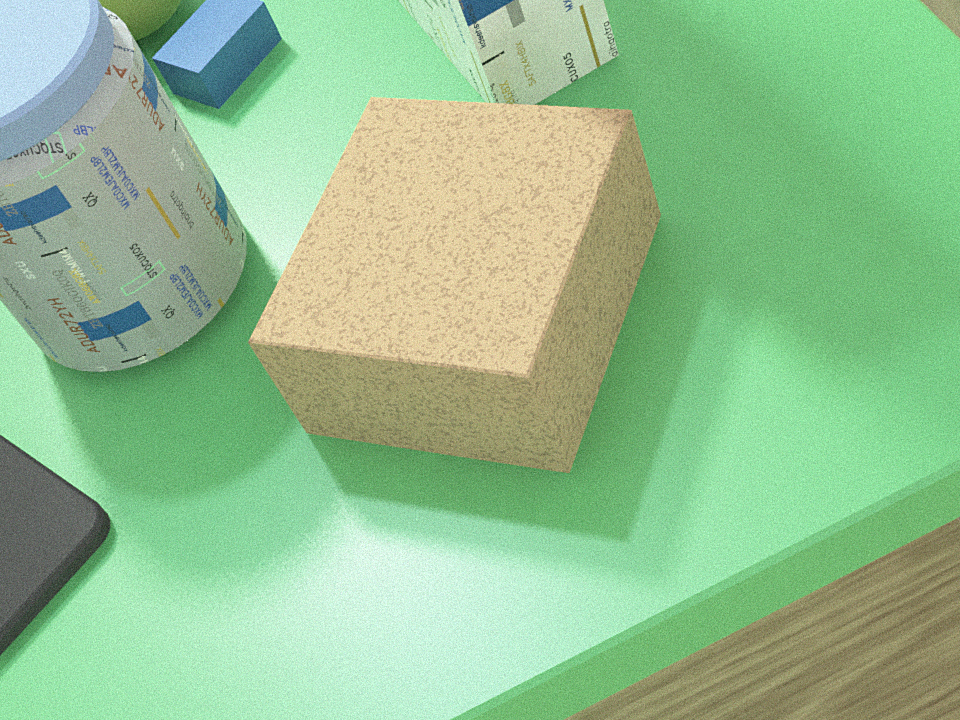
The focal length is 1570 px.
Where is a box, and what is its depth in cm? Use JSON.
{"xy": [464, 279], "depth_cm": 48.4}
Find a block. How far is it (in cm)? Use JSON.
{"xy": [217, 50], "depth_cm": 64.1}
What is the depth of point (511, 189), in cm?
50.1
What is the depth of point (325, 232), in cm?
51.3
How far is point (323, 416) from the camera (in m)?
0.519
